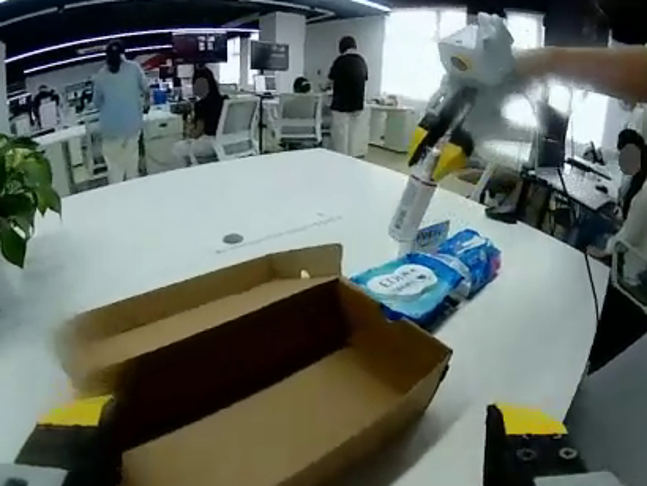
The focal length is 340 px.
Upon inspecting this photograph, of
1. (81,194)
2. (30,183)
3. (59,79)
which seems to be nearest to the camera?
(30,183)

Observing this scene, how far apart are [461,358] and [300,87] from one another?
10.448 ft

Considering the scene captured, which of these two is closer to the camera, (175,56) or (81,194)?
(81,194)

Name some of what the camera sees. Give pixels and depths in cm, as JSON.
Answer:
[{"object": "wipes", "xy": [428, 281], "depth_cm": 44.3}, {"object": "bottle", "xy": [414, 207], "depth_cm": 38.1}, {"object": "brown cardboard shoe box", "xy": [258, 379], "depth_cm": 33.1}]

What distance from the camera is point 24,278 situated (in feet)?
1.43

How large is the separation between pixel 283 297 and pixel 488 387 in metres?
0.26

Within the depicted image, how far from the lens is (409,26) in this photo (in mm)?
4347

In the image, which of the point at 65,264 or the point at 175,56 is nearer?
the point at 65,264

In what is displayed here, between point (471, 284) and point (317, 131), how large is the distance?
3.10 m

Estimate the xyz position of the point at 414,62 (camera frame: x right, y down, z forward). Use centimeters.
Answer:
(144.1, -280.6, 450.4)

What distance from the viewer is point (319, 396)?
32.0 centimetres

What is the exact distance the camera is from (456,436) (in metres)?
0.28

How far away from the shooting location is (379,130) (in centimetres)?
462.8

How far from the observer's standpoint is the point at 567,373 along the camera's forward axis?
0.34m

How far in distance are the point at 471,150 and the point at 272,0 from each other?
5.70 meters

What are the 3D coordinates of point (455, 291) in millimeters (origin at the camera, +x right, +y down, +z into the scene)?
(211, 76, 499)

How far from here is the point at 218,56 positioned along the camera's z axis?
9.184ft

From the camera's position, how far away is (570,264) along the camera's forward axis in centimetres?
62.0
